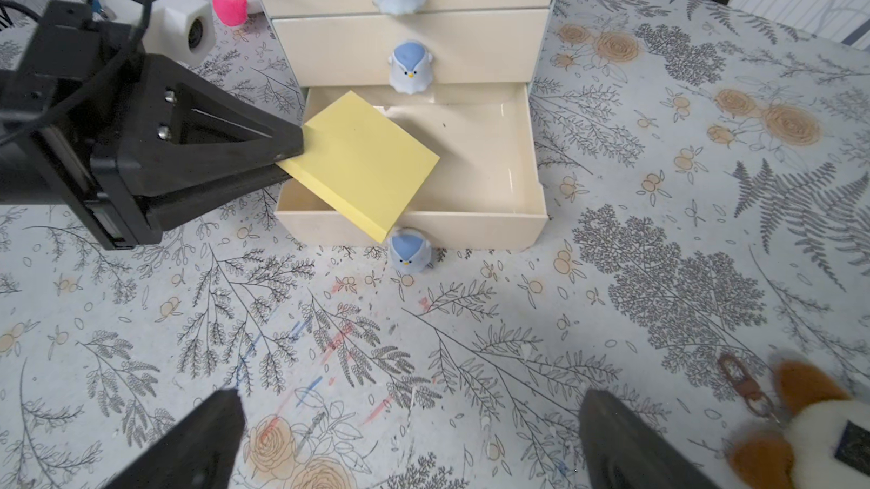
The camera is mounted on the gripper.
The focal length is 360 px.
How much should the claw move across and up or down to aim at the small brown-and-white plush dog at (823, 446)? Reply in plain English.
The end effector points straight at the small brown-and-white plush dog at (823, 446) after shifting 199 millimeters right and 89 millimeters down.
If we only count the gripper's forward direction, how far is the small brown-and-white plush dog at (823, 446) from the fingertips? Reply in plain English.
Moving straight along its axis, the tool tip reaches the level of the small brown-and-white plush dog at (823, 446) after 48 millimeters.
